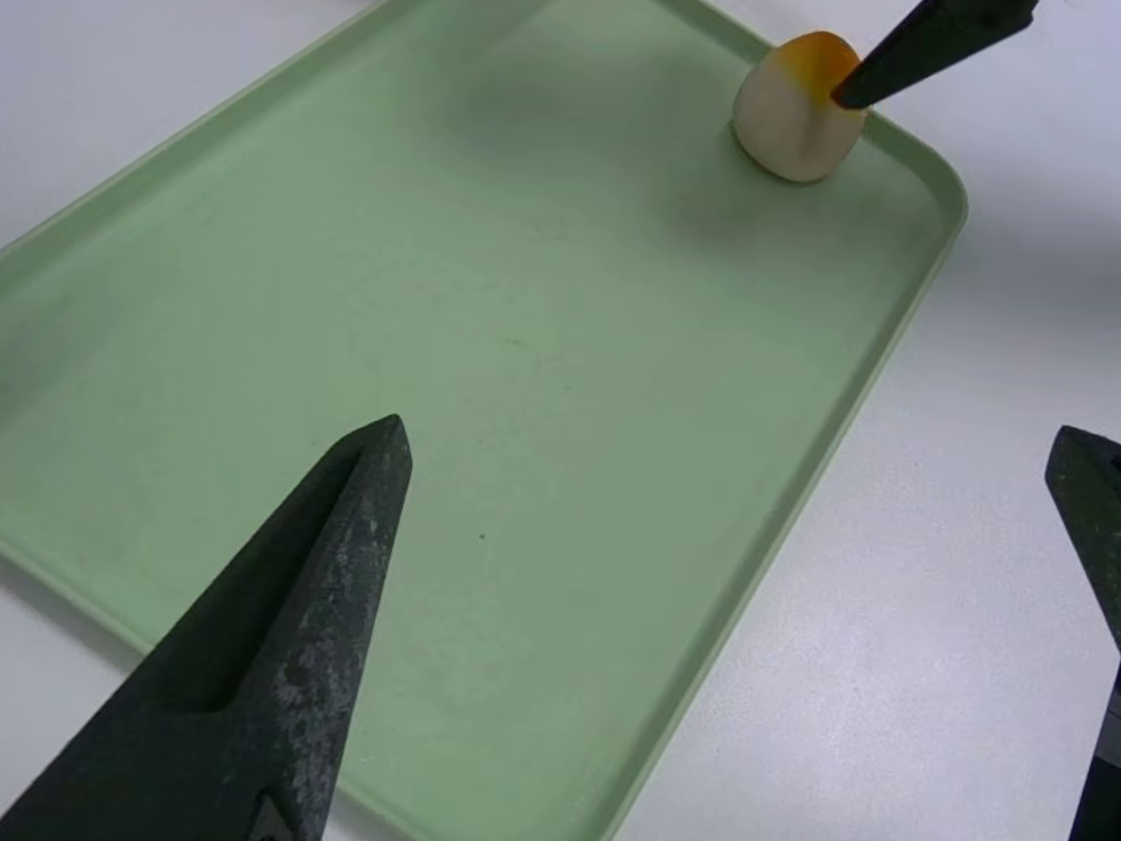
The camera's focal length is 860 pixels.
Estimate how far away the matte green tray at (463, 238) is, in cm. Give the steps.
Physical span ≈ 27.1 cm
Edge pixels: (162, 147), (767, 560)
Span in pixels = √((767 - 162)² + (560 - 147)²) = 733 px
Distance = focal length · physical span / span in pixels = 860 · 27.1 / 733 = 31.8 cm
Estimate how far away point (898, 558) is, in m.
0.33
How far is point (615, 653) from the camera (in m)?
0.28
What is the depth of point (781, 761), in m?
0.28
